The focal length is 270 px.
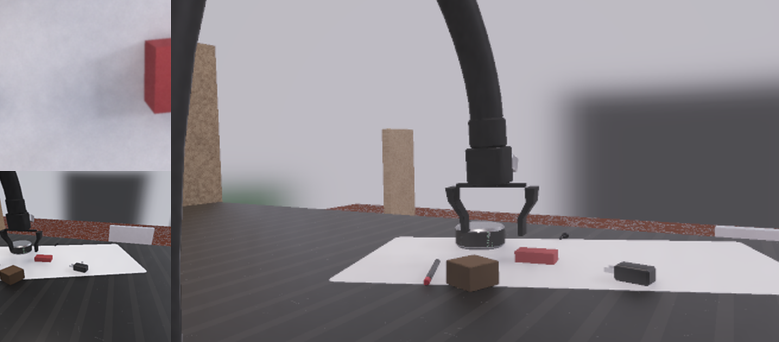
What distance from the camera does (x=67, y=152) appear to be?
0.150 metres

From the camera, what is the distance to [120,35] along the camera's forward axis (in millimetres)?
131

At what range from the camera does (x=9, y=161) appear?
149 millimetres

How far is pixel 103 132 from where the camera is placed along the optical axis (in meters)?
0.148

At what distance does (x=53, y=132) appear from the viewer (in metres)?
0.145

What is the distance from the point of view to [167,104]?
5.03 inches

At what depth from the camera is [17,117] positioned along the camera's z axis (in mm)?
140

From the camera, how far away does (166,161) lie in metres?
0.159

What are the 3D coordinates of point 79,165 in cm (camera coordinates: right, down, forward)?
(-0.4, 4.6, 15.4)

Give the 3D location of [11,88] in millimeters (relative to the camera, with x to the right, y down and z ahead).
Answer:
(-37, 2, 134)

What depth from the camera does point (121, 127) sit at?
148 millimetres
